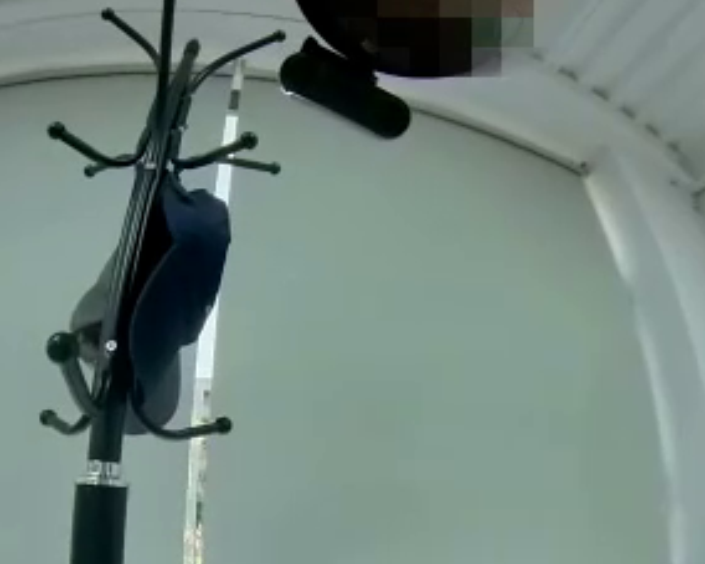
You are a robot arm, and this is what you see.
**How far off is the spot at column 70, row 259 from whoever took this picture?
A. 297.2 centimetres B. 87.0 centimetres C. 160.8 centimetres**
B.

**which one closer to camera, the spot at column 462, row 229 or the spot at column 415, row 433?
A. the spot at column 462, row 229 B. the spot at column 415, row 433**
B.

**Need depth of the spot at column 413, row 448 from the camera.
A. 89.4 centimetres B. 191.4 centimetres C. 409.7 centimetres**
A.

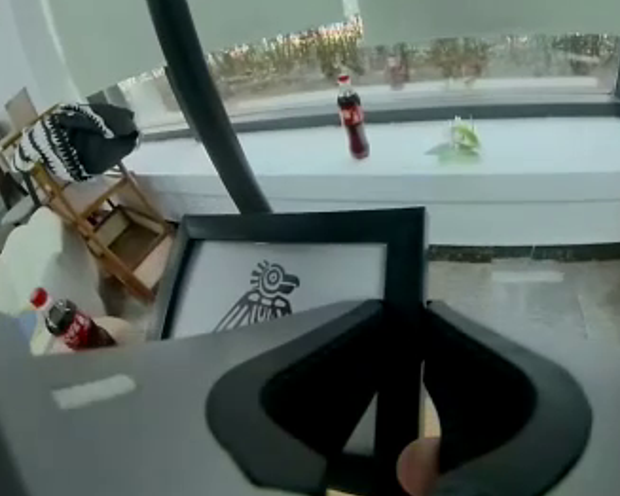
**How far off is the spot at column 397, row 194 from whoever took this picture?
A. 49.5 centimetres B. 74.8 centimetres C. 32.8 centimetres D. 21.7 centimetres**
B.

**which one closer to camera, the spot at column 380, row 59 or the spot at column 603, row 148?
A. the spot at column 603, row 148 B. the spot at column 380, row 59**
A.

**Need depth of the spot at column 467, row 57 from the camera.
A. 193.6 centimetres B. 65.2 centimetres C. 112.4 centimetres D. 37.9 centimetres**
B.

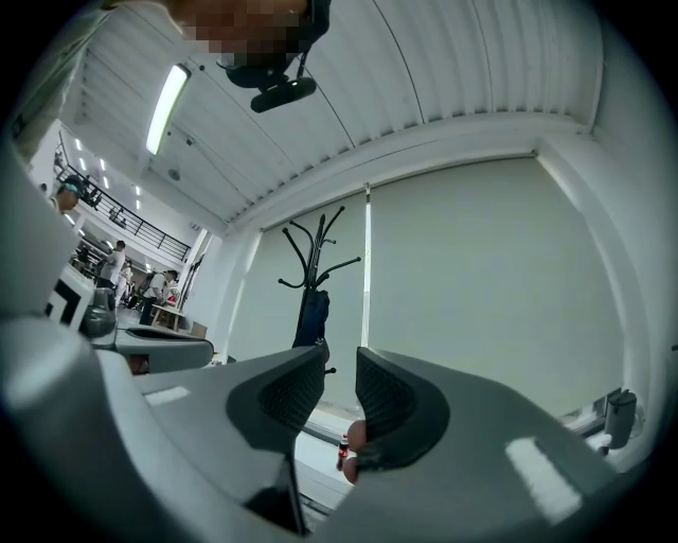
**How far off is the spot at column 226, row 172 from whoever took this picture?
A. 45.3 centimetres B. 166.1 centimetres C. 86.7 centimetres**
B.

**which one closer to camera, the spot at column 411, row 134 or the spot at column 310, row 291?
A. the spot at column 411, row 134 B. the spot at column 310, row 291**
B.

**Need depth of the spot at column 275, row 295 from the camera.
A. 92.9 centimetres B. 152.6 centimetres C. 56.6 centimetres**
B.

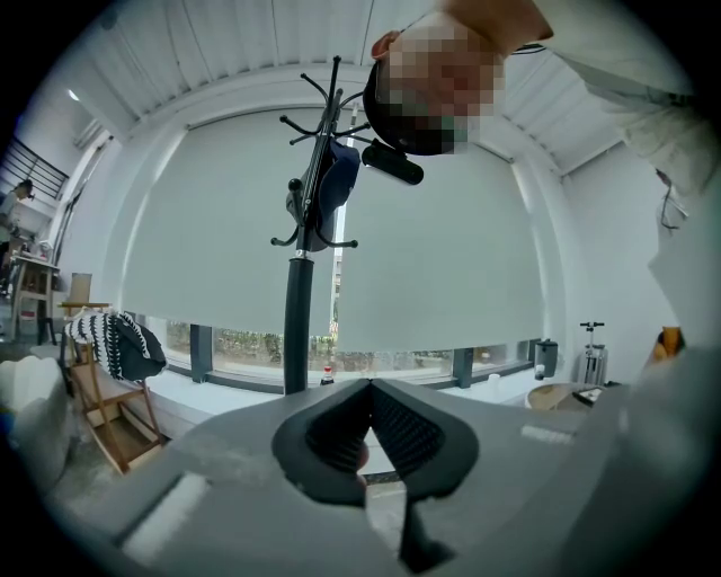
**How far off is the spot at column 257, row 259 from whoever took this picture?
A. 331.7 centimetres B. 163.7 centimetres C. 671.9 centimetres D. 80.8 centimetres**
D.

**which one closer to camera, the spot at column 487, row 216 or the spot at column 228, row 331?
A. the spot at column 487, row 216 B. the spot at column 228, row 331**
B.

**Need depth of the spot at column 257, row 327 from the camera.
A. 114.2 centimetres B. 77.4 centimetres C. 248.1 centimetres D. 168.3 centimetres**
B.

